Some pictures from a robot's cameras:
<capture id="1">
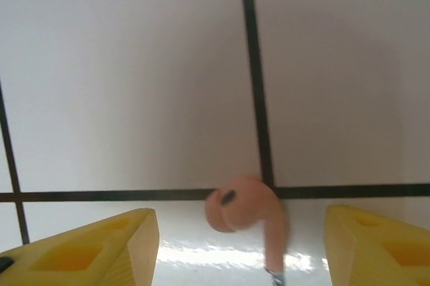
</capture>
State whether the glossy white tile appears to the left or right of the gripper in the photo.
Left.
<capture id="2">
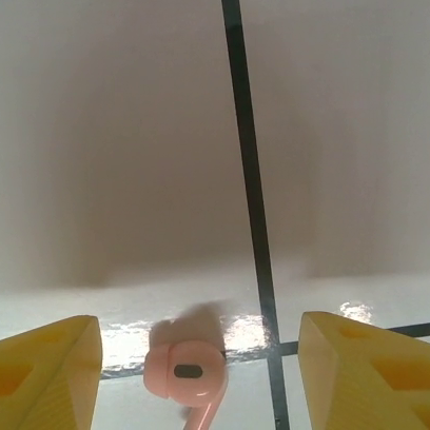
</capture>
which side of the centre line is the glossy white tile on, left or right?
Right.
